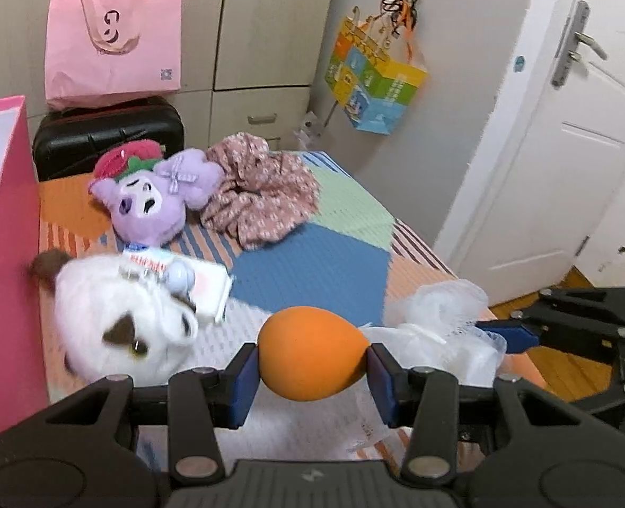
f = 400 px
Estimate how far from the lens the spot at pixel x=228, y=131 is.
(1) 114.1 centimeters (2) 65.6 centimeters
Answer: 1
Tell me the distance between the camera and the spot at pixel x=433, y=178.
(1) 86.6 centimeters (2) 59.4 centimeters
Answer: 1
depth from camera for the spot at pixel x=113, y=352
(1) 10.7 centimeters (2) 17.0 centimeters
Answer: 2
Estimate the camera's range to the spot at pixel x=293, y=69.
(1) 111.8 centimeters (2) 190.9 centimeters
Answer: 1
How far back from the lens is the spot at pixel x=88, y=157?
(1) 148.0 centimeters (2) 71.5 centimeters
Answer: 2
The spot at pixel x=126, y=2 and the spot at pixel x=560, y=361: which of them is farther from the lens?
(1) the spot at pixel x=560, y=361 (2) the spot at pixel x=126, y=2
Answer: 1
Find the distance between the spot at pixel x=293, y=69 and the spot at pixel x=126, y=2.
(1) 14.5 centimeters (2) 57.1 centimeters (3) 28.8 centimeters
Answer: 2
